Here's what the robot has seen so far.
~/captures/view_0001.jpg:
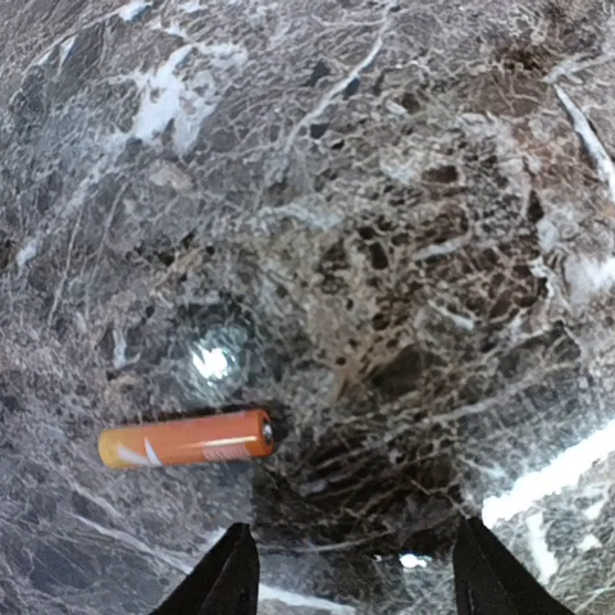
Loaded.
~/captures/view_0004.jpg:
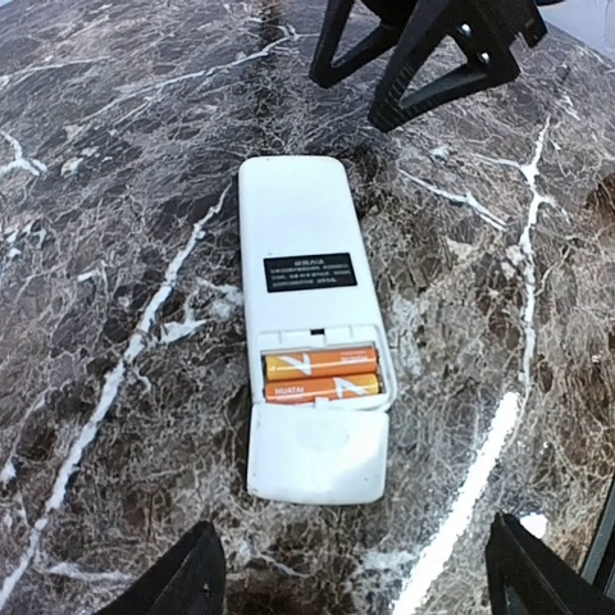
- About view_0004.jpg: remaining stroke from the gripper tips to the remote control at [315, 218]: 13.1 centimetres
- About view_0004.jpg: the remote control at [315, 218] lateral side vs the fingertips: left
